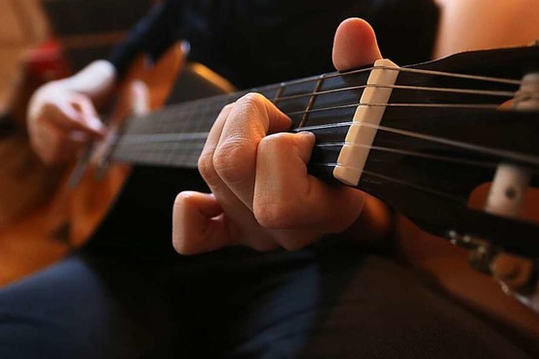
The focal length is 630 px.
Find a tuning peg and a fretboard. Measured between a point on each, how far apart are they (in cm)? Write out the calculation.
Tuning peg: pixel (527, 286), depth ≈ 23.4 cm
Fretboard: pixel (199, 117), depth ≈ 47.9 cm
Difference in the image plane ≈ 17.3 cm
Depth difference = 47.9 − 23.4 = 24.5 cm
Distance = √(difference in the image plane² + depth difference²) = √(17.3² + 24.5²) = 30.0 cm
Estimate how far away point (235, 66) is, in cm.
62.9
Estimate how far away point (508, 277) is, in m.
0.235
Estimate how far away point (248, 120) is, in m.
0.320
